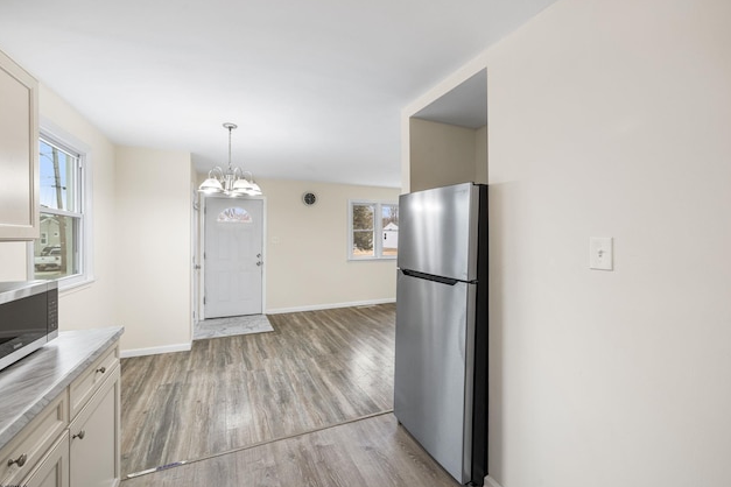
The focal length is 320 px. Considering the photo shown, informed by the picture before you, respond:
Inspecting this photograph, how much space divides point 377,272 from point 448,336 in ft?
15.0

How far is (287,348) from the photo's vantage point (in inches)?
152

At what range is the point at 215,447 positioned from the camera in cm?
204

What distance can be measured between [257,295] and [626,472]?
201 inches

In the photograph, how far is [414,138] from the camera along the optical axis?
244cm

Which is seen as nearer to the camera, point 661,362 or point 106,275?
point 661,362

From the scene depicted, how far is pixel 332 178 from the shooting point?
5.48m

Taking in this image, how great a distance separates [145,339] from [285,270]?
2.33m

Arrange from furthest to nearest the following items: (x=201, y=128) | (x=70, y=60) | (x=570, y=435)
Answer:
(x=201, y=128)
(x=70, y=60)
(x=570, y=435)

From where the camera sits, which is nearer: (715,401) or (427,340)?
(715,401)

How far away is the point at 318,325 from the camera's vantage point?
4.87 metres

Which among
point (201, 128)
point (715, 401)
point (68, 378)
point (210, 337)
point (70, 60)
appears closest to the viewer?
point (715, 401)

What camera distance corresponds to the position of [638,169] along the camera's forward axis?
1.09 meters

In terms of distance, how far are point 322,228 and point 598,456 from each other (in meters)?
5.04

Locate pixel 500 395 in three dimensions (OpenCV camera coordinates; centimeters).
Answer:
(68, 77, 163)

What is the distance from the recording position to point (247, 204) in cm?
535

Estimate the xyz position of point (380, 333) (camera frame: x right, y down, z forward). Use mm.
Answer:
(211, 1253, 4501)

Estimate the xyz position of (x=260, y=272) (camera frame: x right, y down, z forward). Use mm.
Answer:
(-1761, 479, 5463)

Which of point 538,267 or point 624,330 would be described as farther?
point 538,267

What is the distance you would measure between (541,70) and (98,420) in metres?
2.46

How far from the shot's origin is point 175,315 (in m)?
3.70

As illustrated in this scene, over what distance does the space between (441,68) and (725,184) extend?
4.68ft

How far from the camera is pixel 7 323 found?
1143 mm
